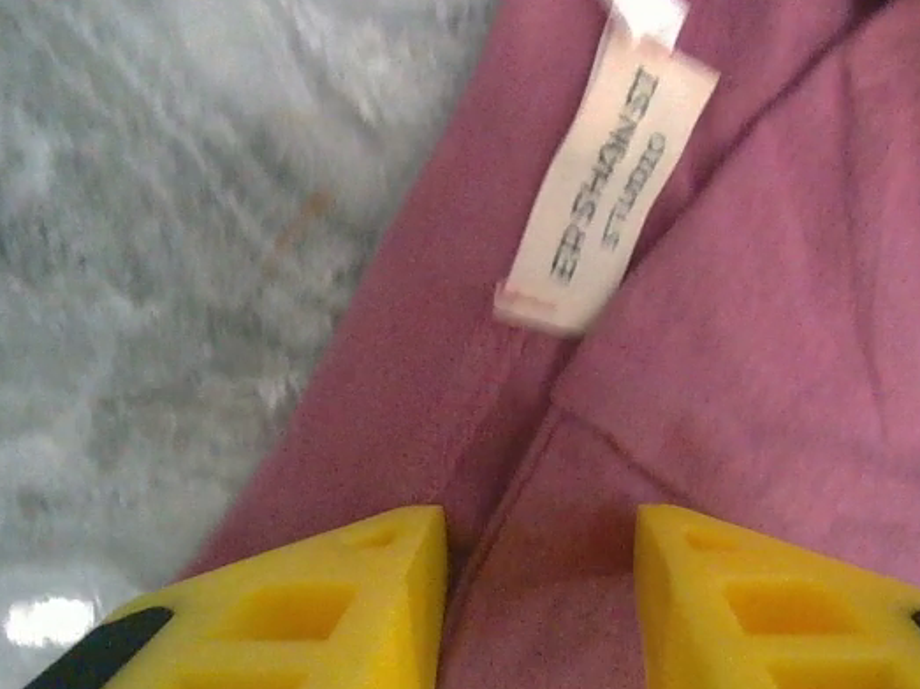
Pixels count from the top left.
### Would the maroon t-shirt at (831, 361) be close enough for the gripper fingertips to reach if they can move at most 70 millimetres in a straight line? Answer yes or no.
yes

### Getting the maroon t-shirt at (831, 361) to the sewn label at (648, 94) means moving it which way on screen, right or left?
left

### The sewn label is the goal: which vertical direction on screen gets the maroon t-shirt at (831, 361) there?
up

